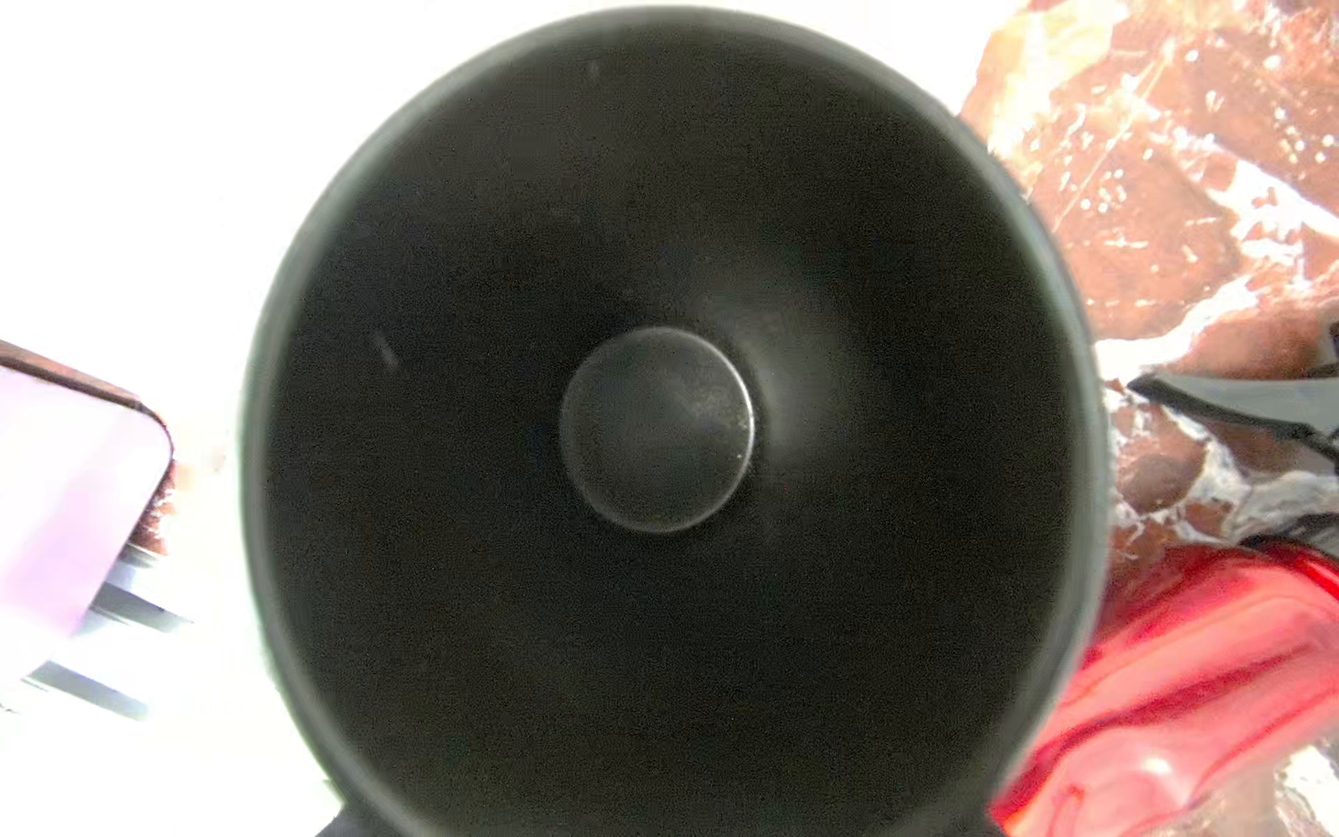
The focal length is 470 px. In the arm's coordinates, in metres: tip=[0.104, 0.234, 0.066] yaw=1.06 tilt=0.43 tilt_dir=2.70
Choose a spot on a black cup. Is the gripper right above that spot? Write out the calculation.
Black cup: pixel (676, 428)
Going straight down, the gripper lands at: (652, 577)
Offset right in the picture ≈ 0.007 m
Offset up in the picture ≈ 0.046 m
Picture right, in the arm's axes = (cos(yaw), sin(yaw)) = (cos(1.06), sin(1.06)) = (0.489, 0.872)
Picture up, in the arm's axes = (-sin(yaw), cos(yaw)) = (-0.872, 0.489)
Move = offset right × picture right + offset up × picture up = 0.007 × (0.489, 0.872) + 0.046 × (-0.872, 0.489) = (-0.037, 0.029) m
New position = tip + move = (0.104, 0.234) + (-0.037, 0.029) = (0.067, 0.263) m
Length of the move = √((-0.037)² + 0.029²) = 0.047 m
Lined up (within 0.02 m)? 0.047 ≥ 0.02, so no
